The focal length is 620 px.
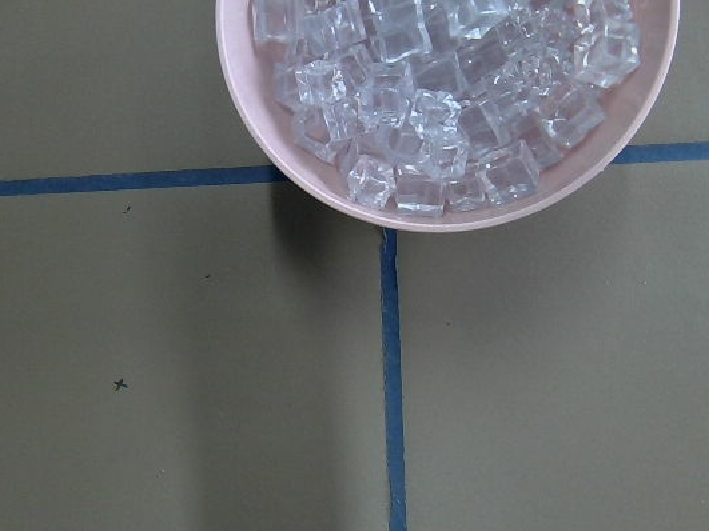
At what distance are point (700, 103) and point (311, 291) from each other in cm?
25.1

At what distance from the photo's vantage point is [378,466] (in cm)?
36.5

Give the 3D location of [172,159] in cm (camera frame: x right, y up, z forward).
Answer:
(-11.2, 6.6, 38.1)

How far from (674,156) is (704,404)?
0.471 ft

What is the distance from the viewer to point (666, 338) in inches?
14.01

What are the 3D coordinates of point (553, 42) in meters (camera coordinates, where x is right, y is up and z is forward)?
(0.098, 0.110, 0.305)

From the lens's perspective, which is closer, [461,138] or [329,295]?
[461,138]

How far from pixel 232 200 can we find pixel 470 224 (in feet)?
0.54

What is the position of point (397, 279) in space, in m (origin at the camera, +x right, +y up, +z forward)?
(0.025, -0.008, 0.368)

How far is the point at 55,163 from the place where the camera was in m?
0.39

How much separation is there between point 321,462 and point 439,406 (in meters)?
0.08

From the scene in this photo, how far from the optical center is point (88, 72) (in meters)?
0.39

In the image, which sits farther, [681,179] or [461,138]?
[681,179]

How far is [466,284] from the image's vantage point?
365mm

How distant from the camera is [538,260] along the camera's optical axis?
36.3 centimetres

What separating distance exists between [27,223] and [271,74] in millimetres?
190

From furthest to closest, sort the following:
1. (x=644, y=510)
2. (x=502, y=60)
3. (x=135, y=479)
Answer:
(x=135, y=479)
(x=644, y=510)
(x=502, y=60)

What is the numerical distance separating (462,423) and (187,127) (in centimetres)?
24.5

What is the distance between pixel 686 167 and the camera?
35.9 cm

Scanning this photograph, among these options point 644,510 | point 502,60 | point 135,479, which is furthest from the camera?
point 135,479

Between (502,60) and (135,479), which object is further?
(135,479)

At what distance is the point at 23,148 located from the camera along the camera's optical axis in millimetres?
389

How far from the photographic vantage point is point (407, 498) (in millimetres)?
363
